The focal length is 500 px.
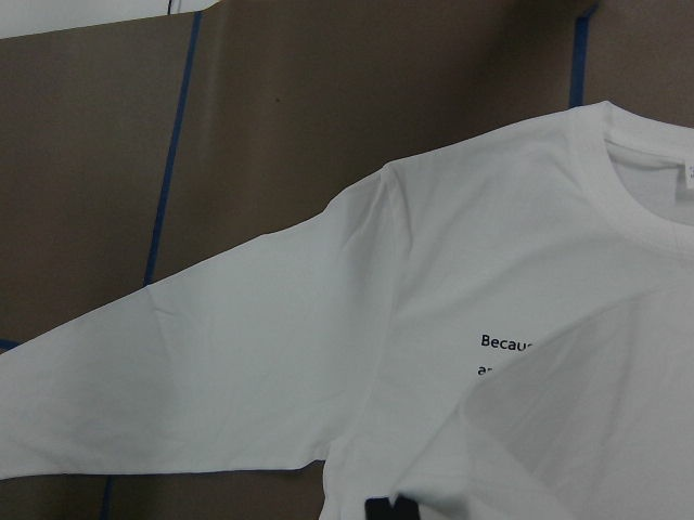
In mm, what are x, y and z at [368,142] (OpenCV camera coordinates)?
(18, -107, 462)

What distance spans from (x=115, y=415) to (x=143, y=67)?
0.39 metres

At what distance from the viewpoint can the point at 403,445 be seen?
1.301 feet

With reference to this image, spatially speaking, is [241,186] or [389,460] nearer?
[389,460]

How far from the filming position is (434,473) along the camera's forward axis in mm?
170

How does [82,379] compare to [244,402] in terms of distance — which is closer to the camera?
[244,402]

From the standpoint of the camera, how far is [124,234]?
54.1 cm

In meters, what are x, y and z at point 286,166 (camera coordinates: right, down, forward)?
(-0.060, -0.090, 0.487)

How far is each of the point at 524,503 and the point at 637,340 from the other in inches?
5.08

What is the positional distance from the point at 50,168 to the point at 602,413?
625mm

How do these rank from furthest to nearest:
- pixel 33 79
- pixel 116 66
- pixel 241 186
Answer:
pixel 33 79, pixel 116 66, pixel 241 186

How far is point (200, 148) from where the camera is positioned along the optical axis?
1.729ft

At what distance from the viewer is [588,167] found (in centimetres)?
39.0

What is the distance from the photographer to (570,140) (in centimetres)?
39.7

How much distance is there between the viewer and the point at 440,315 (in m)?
0.41

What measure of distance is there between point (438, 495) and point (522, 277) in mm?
258

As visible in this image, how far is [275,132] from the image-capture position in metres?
0.50

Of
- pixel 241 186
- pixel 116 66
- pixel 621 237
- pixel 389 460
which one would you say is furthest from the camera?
pixel 116 66

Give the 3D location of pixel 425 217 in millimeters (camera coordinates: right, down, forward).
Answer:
(66, -35, 429)

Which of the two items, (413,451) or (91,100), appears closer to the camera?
(413,451)

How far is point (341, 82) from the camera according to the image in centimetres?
48.4

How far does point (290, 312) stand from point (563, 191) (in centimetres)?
25.1

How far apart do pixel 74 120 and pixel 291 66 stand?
289mm
